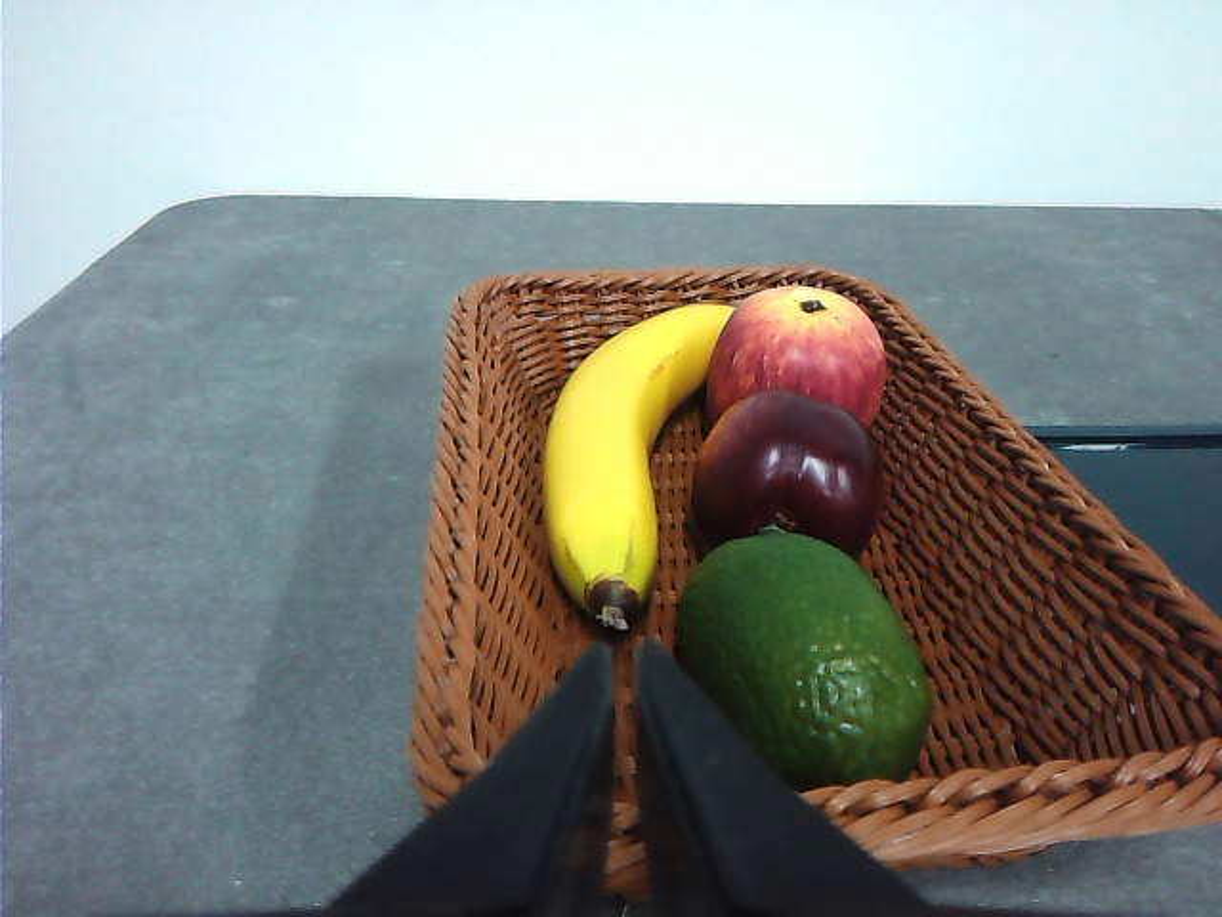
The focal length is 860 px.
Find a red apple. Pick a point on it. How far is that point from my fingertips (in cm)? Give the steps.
Where the fingertips would meet: pixel (632, 668), depth ≈ 12.3 cm
Red apple: pixel (799, 339), depth ≈ 32.0 cm
Forward = object depth - fingertip depth = 32.0 - 12.3 = 19.7 cm
Right of the fingertips ≈ 6.3 cm
Down from the fingertips ≈ -7.4 cm
Distance = √(forward² + right² + down²) = √(19.7² + 6.3² + (-7.4)²) = 22.0 cm
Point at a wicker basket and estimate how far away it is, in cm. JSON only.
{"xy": [1072, 654], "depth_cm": 24.0}
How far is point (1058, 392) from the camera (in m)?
0.45
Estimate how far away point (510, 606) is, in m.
0.25
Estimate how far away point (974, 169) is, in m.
0.70
